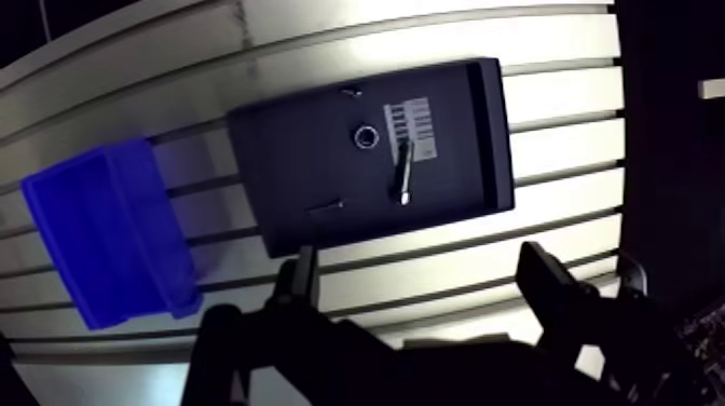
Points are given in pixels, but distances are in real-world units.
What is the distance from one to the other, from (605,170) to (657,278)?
1.676 m

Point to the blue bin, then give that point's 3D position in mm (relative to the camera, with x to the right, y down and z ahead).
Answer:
(107,238), at (-238, 31, 361)

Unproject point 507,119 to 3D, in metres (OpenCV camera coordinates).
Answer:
(0.124, -0.068, 0.298)

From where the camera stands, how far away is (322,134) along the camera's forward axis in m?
0.326

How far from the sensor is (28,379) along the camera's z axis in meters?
0.428

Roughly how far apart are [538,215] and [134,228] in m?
0.350

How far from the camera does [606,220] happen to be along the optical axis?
1.193ft

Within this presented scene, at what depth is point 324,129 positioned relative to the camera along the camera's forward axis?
0.325m

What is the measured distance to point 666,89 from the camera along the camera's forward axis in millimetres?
1195

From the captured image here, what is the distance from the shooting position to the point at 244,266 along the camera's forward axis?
14.79 inches

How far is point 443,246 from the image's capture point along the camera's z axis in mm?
376

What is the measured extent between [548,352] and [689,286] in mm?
2232

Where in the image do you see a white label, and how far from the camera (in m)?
(410, 112), 0.320 m

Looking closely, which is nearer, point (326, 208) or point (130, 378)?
point (326, 208)

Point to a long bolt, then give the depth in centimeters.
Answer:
(402, 173), 33.0 centimeters

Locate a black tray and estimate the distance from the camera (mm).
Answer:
[292, 151], 330 mm

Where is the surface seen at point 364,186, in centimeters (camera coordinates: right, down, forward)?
(1.4, -1.7, 34.2)

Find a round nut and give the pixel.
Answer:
(367, 135)

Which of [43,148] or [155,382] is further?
[155,382]

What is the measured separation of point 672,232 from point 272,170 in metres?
1.852

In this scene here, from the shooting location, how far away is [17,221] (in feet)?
1.171

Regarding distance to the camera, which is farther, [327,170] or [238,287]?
[238,287]
